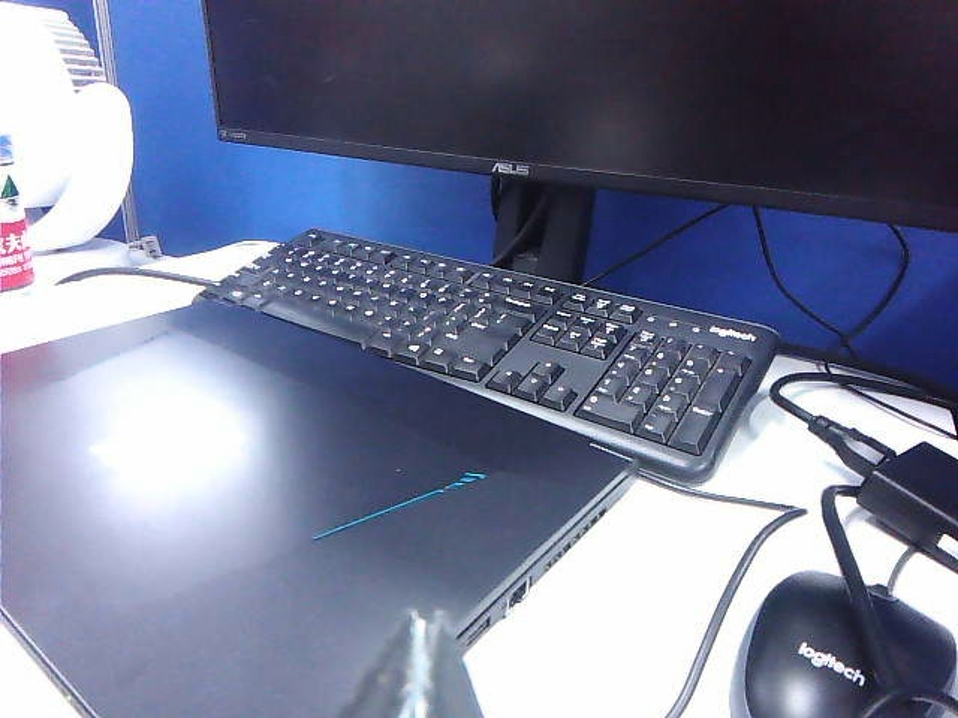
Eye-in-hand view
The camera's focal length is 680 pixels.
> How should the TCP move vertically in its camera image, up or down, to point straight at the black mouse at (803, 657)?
Down.
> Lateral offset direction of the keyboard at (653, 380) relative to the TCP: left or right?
Right.
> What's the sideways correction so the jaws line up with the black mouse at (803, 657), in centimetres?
Right 10.9 cm.
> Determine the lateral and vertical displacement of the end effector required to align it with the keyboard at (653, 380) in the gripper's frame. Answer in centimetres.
Right 10.5 cm and down 15.1 cm.
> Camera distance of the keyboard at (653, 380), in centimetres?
42.1 cm.
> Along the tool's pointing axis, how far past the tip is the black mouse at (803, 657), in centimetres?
7.7 cm.
